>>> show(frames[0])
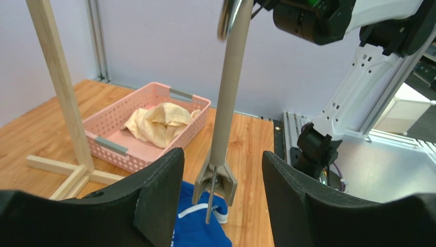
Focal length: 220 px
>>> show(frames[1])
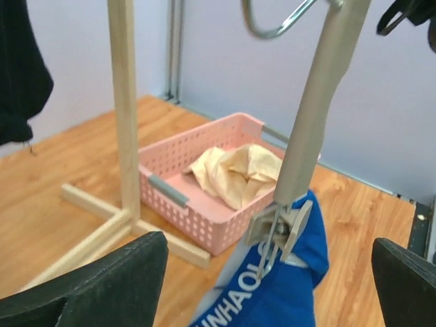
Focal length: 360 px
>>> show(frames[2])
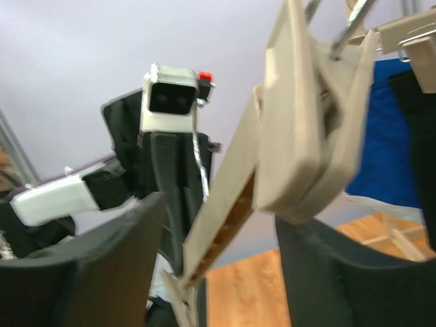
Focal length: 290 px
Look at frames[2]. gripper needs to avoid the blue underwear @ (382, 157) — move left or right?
Left.
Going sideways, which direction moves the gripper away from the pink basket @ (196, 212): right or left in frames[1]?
Right.
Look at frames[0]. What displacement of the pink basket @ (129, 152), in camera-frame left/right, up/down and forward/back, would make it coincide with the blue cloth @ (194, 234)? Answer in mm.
139 millimeters to the right / 127 millimeters down / 72 millimeters back.
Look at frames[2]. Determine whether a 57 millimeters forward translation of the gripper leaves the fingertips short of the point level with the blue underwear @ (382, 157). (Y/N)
Y.
